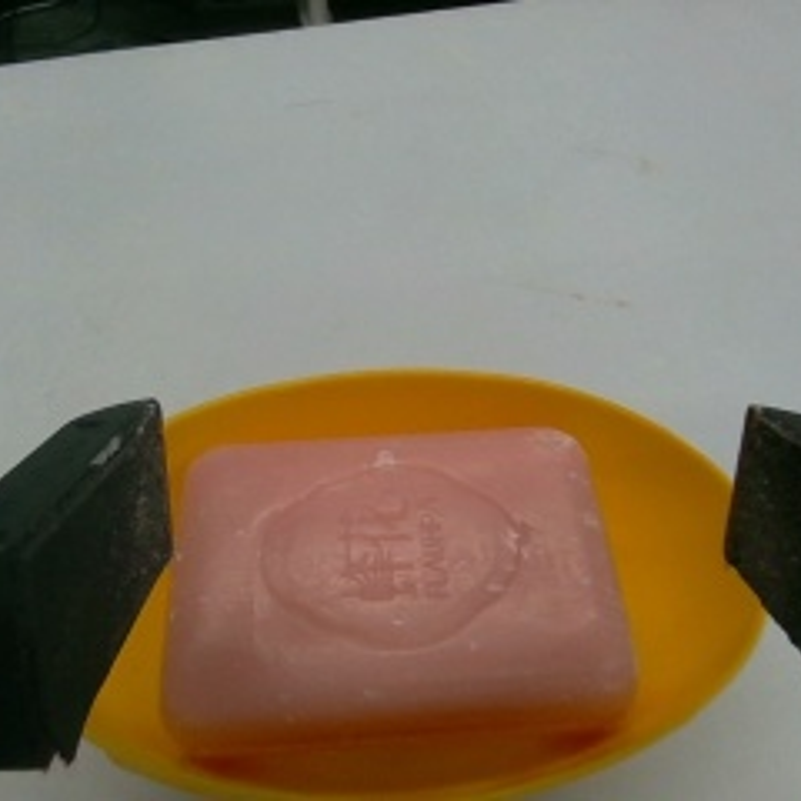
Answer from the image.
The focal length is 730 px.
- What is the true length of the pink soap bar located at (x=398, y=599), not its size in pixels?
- About 7 centimeters.
